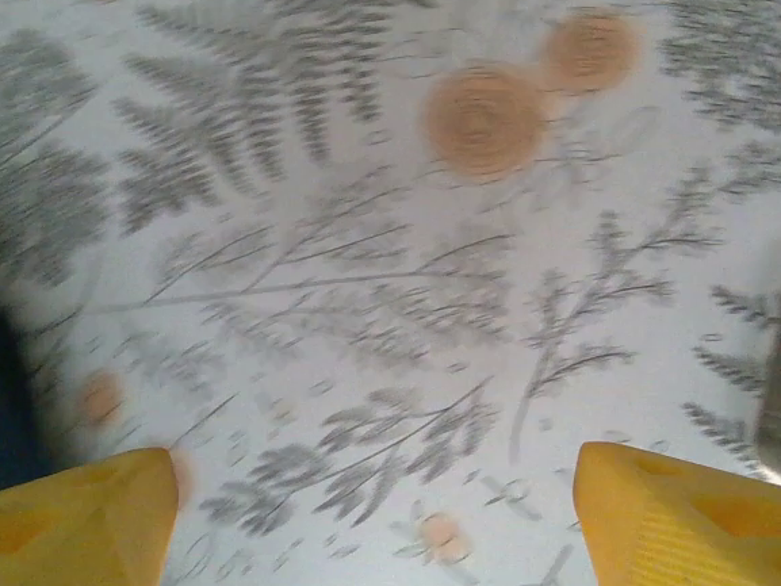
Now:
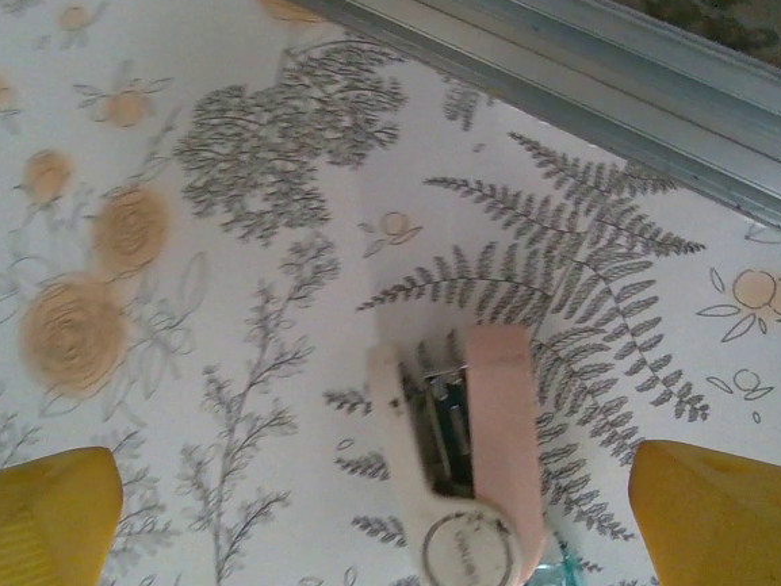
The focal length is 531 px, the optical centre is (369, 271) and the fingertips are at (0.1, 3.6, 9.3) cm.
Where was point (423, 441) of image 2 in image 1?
out of view
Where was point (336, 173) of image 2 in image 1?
out of view
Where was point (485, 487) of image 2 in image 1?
out of view
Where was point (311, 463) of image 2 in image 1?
[670, 339]
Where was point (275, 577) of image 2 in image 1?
[585, 417]
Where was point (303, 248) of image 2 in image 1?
[760, 150]
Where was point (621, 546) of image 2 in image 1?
out of view
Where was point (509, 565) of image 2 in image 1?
out of view
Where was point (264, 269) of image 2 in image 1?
[708, 152]
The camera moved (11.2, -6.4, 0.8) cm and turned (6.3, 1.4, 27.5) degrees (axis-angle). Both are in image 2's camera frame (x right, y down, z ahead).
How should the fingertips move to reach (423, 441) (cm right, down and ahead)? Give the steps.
Same point in image 1: out of view, so can't triangulate
Depth by eye ≈ 13.9 cm
Right of the camera = (x - centre x) * depth / focal length = (423 - 369) * 13.9 / 531 = 1.4 cm
Down from the camera = (y - centre y) * depth / focal length = (441 - 271) * 13.9 / 531 = 4.5 cm
Offset = (right, down, depth) - fingertips = (1.4, 4.5, 13.9) - (0.1, 3.6, 9.3) = (1.3, 0.9, 4.6) cm
Between the fingers? no
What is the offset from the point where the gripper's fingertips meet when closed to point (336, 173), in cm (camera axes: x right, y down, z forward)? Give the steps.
Same point in image 1: out of view, so can't triangulate
Depth by eye ≈ 16.5 cm
Right of the camera = (x - centre x) * depth / focal length = (336 - 369) * 16.5 / 531 = -1.0 cm
Down from the camera = (y - centre y) * depth / focal length = (173 - 271) * 16.5 / 531 = -3.0 cm
Offset = (right, down, depth) - fingertips = (-1.0, -3.0, 16.5) - (0.1, 3.6, 9.3) = (-1.1, -6.6, 7.2) cm
Between the fingers? no
